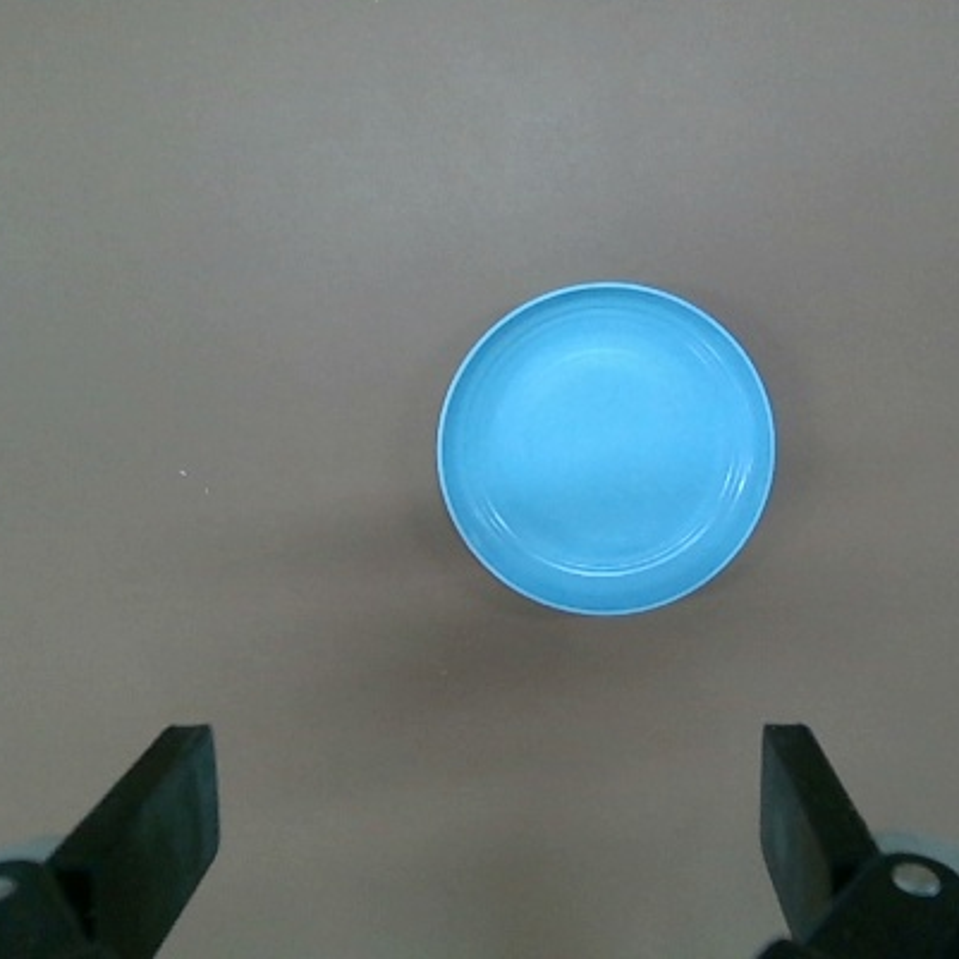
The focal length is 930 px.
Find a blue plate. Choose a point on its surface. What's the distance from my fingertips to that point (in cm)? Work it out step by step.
Where the fingertips would meet: at (492, 745), depth ≈ 16.4 cm
Blue plate: at (608, 434), depth ≈ 56.0 cm
Ahead = object depth - fingertip depth = 56.0 - 16.4 = 39.6 cm
Right of the fingertips ≈ 4.5 cm
Down from the fingertips ≈ -3.9 cm
Straight-line distance = √(ahead² + right² + down²) = √(39.6² + 4.5² + (-3.9)²) = 40.0 cm
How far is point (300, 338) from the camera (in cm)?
55.6
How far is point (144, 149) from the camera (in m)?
0.54
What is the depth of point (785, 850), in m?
0.14
